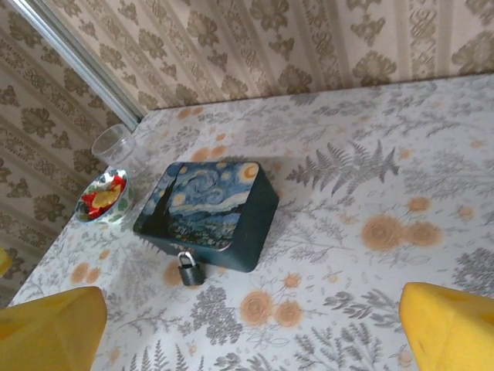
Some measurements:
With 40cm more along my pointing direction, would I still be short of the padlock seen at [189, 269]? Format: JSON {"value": false}
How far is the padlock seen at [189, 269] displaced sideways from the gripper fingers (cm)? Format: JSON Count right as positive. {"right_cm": -7.9}
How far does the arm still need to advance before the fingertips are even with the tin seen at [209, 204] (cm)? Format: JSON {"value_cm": 27.5}
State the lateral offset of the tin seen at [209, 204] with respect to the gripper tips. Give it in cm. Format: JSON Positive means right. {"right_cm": -5.0}
